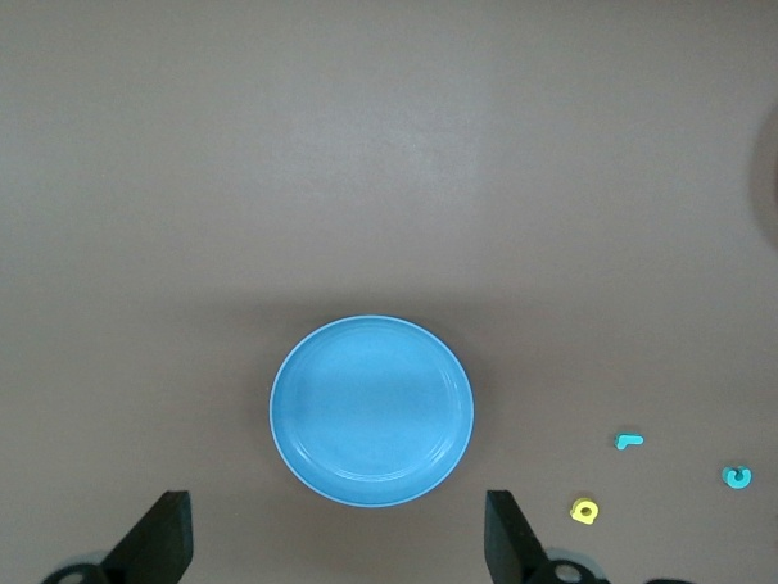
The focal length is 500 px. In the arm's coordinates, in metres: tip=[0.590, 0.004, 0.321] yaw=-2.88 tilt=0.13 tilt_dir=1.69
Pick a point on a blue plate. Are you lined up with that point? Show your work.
Blue plate: pixel (371, 398)
Going straight down, the gripper lands at: (366, 304)
Gap right in the image ≈ 0.004 m
Gap up in the image ≈ -0.095 m
Image right, in the arm's axes = (cos(yaw), sin(yaw)) = (cos(-2.88), sin(-2.88)) = (-0.966, -0.259)
Image up, in the arm's axes = (-sin(yaw), cos(yaw)) = (0.259, -0.966)
Move = gap right × image right + gap up × image up = 0.004 × (-0.966, -0.259) + (-0.095) × (0.259, -0.966) = (-0.028, 0.091) m
New position = tip + move = (0.590, 0.004) + (-0.028, 0.091) = (0.562, 0.095) m
Length of the move = √((-0.028)² + 0.091²) = 0.095 m
Lined up (within 0.02 m)? 0.095 ≥ 0.02, so no
